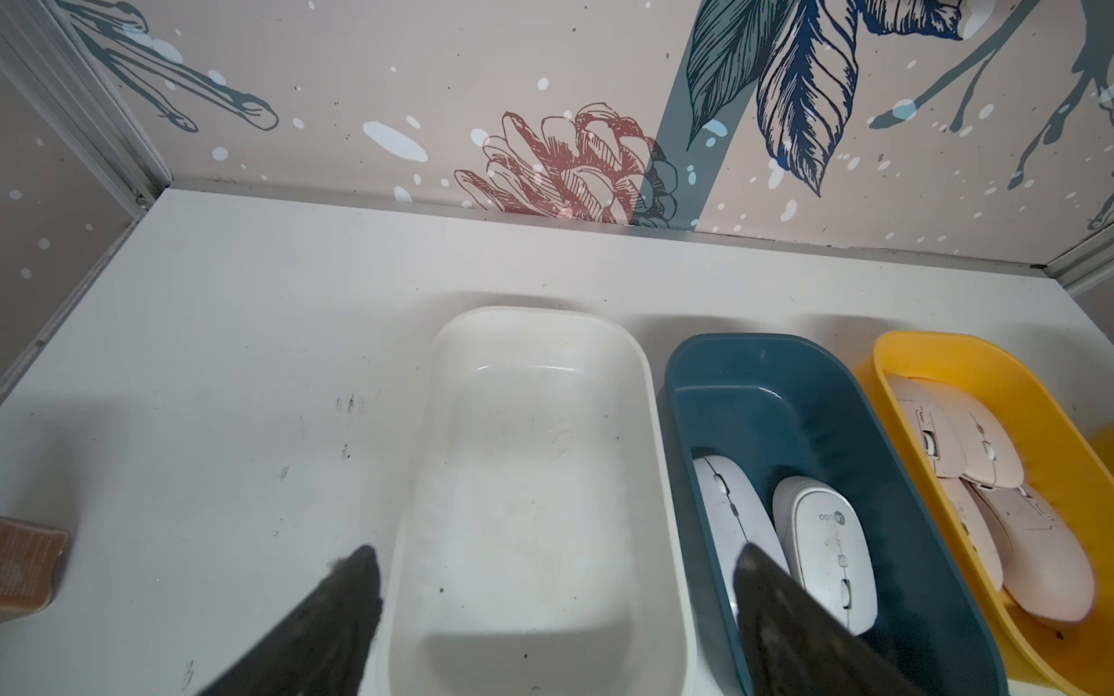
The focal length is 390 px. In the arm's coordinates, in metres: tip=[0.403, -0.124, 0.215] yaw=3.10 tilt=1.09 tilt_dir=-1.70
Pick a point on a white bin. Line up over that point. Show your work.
White bin: pixel (539, 595)
Going straight down, the gripper lands at: (505, 609)
Error right in the picture ~ 0.022 m
Error up in the picture ~ 0.007 m
Picture right, in the arm's axes = (cos(yaw), sin(yaw)) = (cos(3.10), sin(3.10)) = (-0.999, 0.042)
Picture up, in the arm's axes = (-sin(yaw), cos(yaw)) = (-0.042, -0.999)
Move = error right * picture right + error up * picture up = 0.022 * (-0.999, 0.042) + 0.007 * (-0.042, -0.999) = (-0.022, -0.006) m
Goal = tip + move = (0.403, -0.124) + (-0.022, -0.006) = (0.381, -0.130) m
Distance to move = sqrt((-0.022)**2 + (-0.006)**2) = 0.023 m
Lined up before the move (within 0.02 m)? 0.023 >= 0.02, so no
